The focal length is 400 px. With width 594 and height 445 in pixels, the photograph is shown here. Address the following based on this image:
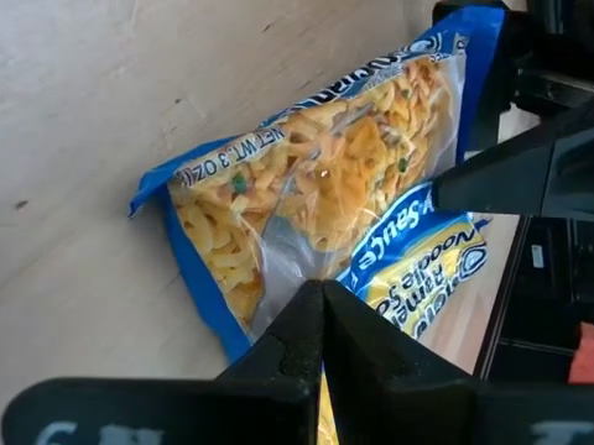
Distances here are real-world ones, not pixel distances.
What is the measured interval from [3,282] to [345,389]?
0.08 meters

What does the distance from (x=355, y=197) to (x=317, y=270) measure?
0.92 inches

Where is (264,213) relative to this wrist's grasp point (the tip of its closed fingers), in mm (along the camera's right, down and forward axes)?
(-13, -23, -11)

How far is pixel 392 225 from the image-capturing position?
0.405ft

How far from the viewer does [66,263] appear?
9.7cm

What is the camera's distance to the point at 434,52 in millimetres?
136

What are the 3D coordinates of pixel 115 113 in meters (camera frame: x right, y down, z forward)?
(-0.047, -0.028, 0.102)

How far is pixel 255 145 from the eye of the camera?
9.8 centimetres

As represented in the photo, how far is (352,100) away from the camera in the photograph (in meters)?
0.11

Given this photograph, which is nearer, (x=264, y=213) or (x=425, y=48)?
(x=264, y=213)

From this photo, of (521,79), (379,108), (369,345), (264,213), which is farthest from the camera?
(521,79)

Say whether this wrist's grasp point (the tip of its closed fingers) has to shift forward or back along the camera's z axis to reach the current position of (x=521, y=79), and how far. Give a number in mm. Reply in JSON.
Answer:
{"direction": "forward", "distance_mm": 56}

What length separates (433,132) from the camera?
135 millimetres

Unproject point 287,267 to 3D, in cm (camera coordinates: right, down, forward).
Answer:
(-0.2, 1.1, 10.1)

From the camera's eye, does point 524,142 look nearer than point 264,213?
No

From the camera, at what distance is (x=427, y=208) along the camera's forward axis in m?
0.13

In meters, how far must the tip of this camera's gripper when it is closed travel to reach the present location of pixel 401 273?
0.03

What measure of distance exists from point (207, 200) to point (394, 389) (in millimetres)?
59

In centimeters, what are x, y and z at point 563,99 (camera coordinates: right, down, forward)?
(11.2, -5.2, 17.2)

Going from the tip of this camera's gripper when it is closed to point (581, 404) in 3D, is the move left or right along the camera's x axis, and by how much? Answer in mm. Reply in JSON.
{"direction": "right", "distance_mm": 20}

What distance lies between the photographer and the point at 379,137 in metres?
0.12

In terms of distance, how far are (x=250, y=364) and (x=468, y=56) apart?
5.23 inches

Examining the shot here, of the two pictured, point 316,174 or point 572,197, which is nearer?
point 316,174

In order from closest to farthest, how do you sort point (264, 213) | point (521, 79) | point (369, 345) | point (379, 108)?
point (369, 345)
point (264, 213)
point (379, 108)
point (521, 79)

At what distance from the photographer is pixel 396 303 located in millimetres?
128

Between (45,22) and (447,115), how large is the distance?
12.0 cm

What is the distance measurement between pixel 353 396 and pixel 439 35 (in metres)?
0.12
